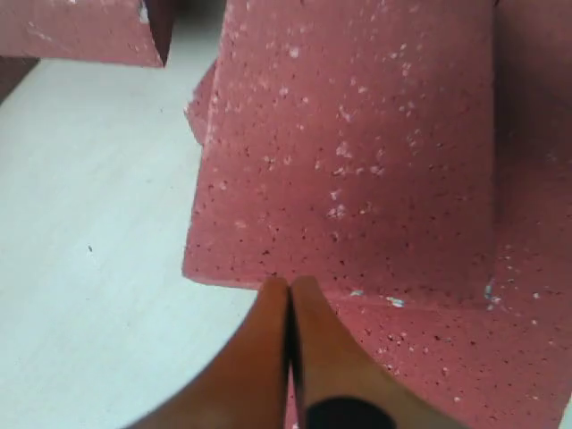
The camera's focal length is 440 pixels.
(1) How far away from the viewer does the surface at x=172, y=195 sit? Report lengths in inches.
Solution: 11.2 inches
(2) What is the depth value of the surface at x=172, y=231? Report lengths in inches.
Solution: 10.9 inches
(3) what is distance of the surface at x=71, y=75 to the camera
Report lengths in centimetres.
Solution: 30.7 centimetres
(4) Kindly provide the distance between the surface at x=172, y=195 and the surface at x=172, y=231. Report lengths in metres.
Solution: 0.024 metres
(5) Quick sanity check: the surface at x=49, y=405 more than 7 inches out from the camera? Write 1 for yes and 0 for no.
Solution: 1
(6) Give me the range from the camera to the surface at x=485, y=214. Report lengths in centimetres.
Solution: 16.6 centimetres
